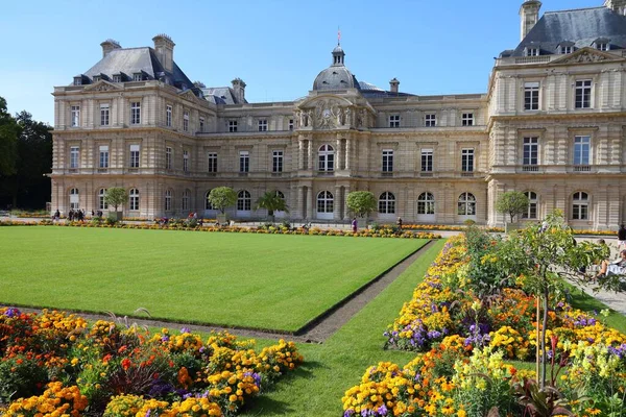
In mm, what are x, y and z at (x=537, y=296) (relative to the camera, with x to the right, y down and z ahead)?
(2697, 1058, 5992)

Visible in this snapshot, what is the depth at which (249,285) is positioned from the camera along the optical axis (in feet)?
44.3

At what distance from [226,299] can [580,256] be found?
8.05m

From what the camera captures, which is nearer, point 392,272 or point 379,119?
point 392,272

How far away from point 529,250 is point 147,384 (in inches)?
198

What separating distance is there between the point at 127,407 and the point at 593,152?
4214 cm

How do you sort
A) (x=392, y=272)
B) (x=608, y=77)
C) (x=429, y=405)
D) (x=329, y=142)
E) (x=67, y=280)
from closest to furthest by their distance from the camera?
(x=429, y=405)
(x=67, y=280)
(x=392, y=272)
(x=608, y=77)
(x=329, y=142)

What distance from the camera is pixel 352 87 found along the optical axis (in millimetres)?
52594

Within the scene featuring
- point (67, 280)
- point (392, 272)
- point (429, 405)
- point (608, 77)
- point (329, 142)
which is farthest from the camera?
point (329, 142)

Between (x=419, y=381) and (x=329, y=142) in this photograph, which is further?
(x=329, y=142)

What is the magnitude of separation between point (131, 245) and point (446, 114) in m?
38.7

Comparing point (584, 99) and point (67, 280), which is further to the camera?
point (584, 99)

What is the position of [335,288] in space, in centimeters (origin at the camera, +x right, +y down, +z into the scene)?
(61, 216, 1351)

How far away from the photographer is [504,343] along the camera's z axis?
805 cm

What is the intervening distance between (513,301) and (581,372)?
4455mm

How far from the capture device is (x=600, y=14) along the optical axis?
40844 mm

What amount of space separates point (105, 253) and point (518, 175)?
32634mm

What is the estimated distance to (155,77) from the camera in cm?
5144

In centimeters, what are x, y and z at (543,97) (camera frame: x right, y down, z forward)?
(1837, -887, 3988)

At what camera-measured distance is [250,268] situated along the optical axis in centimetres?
1648

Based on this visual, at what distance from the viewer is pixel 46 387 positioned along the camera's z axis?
6.55 metres

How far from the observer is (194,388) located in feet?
22.2

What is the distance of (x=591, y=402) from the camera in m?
5.03
